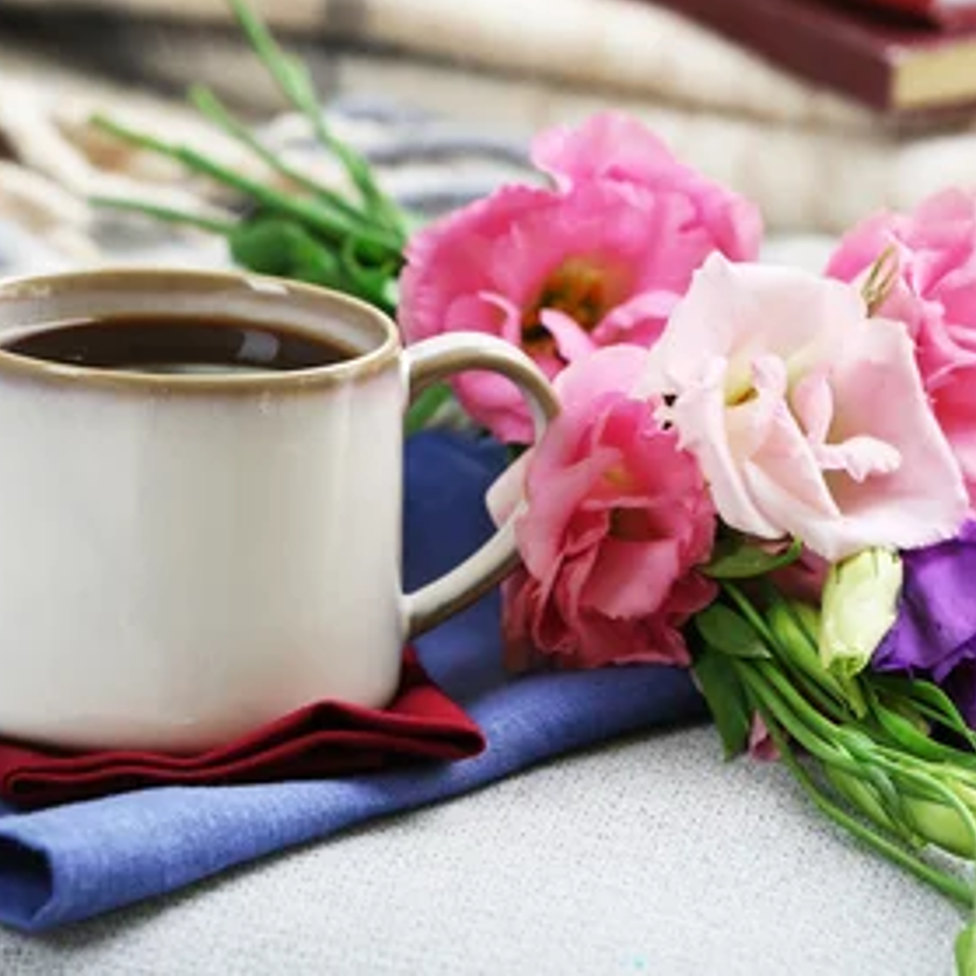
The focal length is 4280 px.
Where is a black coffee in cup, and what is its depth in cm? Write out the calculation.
Position in the image: (176, 348)
Edges: (5, 344), (351, 351)
Apparent span = √((351 - 5)² + (351 - 344)²) = 346 px
True span ≈ 6.2 cm
Distance = focal length × true span / apparent span = 4280 × 6.2 / 346 = 76.7 cm
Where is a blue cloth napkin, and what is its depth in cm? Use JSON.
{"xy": [89, 855], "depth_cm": 69.1}
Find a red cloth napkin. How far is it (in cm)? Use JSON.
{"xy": [127, 771], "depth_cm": 71.9}
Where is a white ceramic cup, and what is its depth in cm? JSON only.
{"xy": [173, 515], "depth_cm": 71.6}
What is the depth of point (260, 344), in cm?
77.0
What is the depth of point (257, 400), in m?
0.72
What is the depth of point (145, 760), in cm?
72.2
